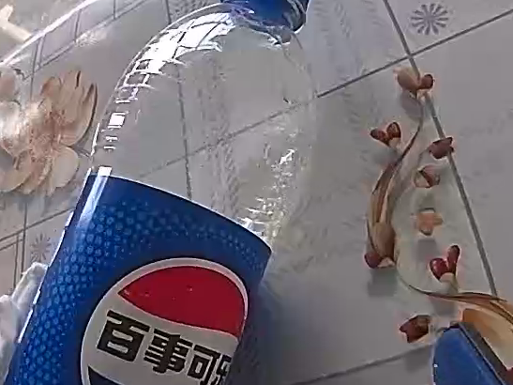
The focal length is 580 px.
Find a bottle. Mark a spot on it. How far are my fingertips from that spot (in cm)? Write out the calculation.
Where the fingertips would meet: pixel (202, 336), depth: about 12.9 cm
Bottle: pixel (128, 342), depth: about 13.3 cm
Ahead = object depth - fingertip depth = 13.3 - 12.9 = 0.4 cm
Right of the fingertips: about -1.8 cm
Down from the fingertips: about 0.3 cm
Straight-line distance = sqrt(ahead^2 + right^2 + down^2) = sqrt(0.4^2 + (-1.8)^2 + 0.3^2) = 1.9 cm
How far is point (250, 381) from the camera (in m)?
0.17
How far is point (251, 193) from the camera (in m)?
0.15
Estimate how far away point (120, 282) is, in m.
0.14
